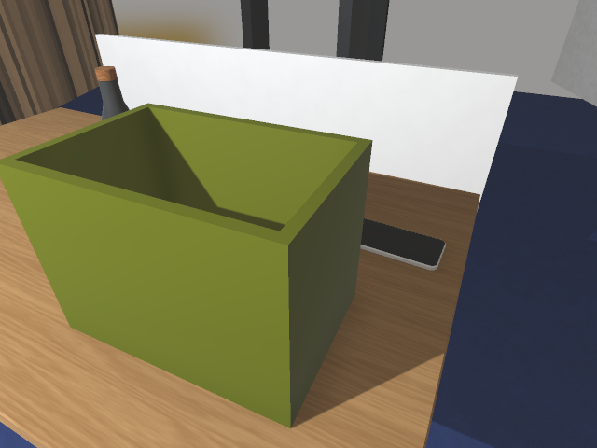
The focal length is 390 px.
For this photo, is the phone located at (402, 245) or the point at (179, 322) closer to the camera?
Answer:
point at (179, 322)
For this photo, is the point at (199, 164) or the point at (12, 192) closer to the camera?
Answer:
point at (12, 192)
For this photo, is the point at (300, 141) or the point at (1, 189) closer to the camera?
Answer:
point at (300, 141)
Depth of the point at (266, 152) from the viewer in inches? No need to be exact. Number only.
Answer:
18
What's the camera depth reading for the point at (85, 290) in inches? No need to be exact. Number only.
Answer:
16
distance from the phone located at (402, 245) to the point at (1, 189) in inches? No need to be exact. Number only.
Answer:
30
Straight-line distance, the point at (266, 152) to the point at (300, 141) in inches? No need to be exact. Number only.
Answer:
2
